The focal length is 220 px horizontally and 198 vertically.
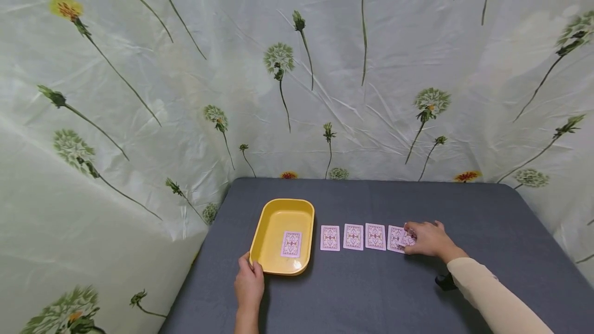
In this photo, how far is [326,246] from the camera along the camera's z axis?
2.103ft

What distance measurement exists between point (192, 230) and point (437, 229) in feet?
2.180

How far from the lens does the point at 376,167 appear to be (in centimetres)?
76.8

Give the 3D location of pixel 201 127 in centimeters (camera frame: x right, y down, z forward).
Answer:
(-30.8, -13.8, 67.9)

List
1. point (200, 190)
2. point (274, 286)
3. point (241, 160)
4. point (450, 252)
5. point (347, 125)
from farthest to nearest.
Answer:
point (241, 160)
point (200, 190)
point (347, 125)
point (274, 286)
point (450, 252)

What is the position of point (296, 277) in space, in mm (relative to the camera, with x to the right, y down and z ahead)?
(-9, 330, 582)

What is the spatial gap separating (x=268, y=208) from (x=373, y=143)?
1.323 ft

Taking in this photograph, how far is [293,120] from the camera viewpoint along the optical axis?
2.183 ft

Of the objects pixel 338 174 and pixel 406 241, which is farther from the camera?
pixel 338 174

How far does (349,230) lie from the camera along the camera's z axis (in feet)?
2.201

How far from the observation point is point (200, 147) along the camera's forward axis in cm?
70.2

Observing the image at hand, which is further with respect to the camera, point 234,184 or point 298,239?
point 234,184

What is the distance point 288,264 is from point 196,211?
356mm

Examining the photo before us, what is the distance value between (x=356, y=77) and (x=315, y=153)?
304 mm

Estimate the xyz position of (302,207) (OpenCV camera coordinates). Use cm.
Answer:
(0.8, 14.3, 69.9)

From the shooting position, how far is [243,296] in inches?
18.84

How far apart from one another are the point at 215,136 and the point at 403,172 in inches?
26.11

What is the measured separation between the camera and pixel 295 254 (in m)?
0.631

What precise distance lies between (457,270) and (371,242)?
229mm

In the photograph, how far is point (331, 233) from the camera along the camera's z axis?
26.31 inches

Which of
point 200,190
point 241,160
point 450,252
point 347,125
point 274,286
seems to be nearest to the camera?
point 450,252

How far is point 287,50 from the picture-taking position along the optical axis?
20.22 inches
